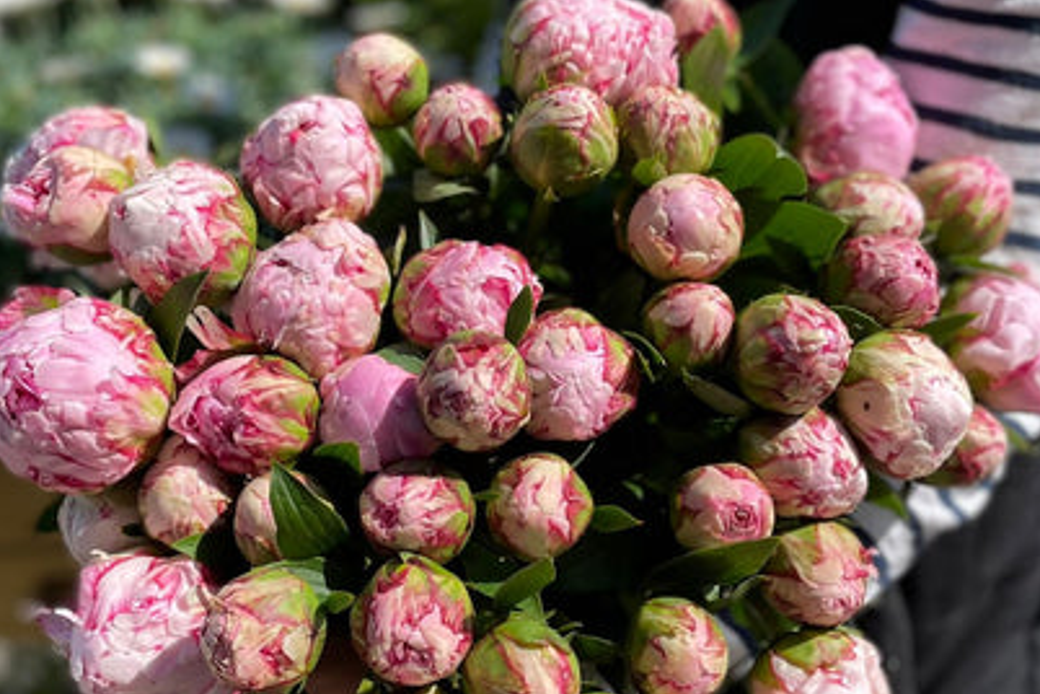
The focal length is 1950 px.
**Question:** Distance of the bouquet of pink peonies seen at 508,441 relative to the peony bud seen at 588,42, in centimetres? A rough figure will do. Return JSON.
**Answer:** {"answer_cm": 16}

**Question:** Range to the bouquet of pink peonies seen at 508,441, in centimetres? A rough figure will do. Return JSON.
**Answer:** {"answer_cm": 70}

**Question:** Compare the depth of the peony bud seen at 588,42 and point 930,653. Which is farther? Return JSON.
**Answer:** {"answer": "point 930,653"}

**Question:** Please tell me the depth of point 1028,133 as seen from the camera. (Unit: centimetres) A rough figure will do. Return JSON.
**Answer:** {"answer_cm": 81}

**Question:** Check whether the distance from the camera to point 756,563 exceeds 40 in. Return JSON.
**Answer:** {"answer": false}

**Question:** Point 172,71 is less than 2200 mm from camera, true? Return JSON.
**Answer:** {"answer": true}

